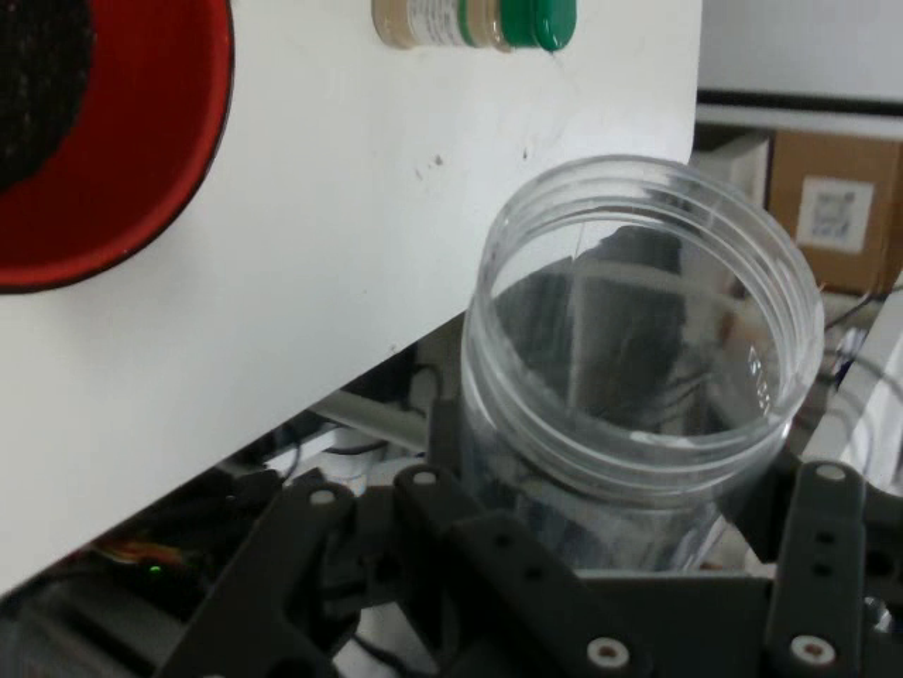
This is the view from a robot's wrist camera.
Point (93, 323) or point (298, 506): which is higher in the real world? point (298, 506)
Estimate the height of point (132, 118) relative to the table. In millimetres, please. 33
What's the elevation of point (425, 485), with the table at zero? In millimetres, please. 241
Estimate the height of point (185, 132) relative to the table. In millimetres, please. 52
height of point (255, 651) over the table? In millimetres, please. 251
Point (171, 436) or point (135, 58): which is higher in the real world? point (135, 58)
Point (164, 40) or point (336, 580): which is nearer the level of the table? point (164, 40)
